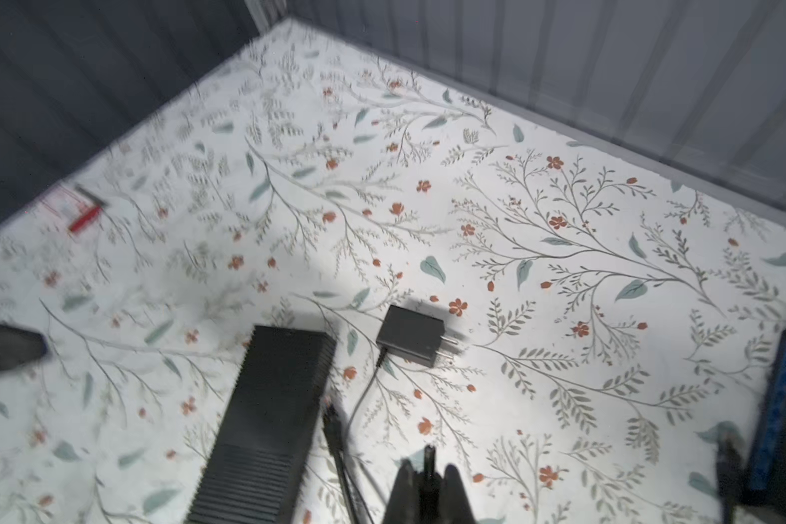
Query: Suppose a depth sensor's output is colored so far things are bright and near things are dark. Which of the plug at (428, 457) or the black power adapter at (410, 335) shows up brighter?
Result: the black power adapter
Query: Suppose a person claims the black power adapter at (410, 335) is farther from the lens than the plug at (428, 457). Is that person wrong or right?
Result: right
